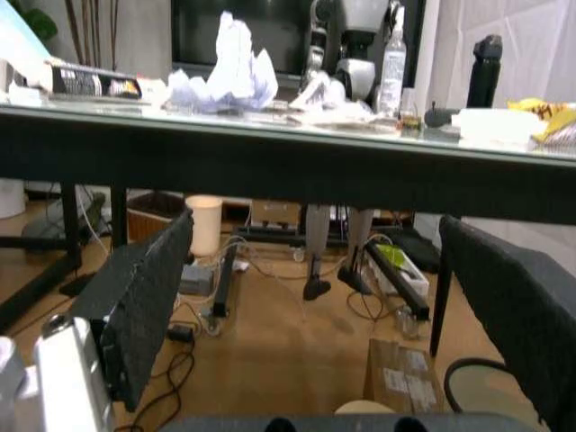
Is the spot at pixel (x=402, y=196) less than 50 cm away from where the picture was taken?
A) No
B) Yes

B

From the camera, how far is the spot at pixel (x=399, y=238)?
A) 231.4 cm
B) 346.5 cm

A

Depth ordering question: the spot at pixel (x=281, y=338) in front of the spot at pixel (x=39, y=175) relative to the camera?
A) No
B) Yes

A

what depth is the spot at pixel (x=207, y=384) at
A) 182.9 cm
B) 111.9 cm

B

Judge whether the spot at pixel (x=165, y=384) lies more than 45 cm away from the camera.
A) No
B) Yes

B

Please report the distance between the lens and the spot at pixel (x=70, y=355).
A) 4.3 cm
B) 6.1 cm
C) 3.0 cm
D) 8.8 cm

B

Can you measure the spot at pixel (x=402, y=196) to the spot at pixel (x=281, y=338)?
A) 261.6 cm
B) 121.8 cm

B

